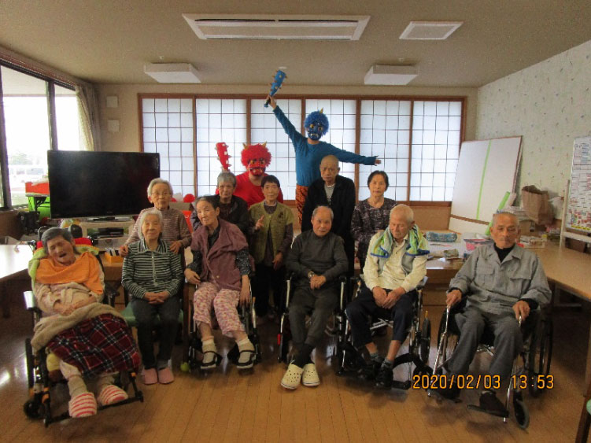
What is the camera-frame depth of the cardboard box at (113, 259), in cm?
301.8
